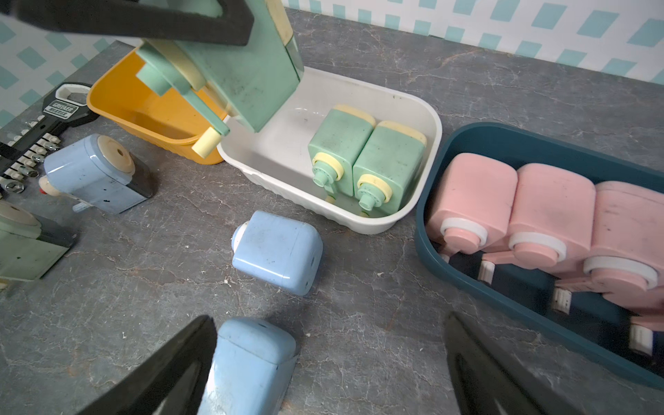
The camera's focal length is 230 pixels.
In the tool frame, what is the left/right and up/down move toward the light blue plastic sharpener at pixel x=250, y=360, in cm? Left 5.5 centimeters, then down 7.9 centimeters
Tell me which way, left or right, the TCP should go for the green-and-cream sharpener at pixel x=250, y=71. Left
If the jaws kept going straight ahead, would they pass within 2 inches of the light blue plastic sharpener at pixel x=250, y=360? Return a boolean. False
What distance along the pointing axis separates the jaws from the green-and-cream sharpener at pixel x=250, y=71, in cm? 10.0 centimeters
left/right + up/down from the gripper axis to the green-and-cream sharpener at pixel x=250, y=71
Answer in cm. Left 4.9 centimeters, then up 9.0 centimeters
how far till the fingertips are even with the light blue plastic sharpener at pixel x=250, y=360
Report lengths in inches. 1.4 inches
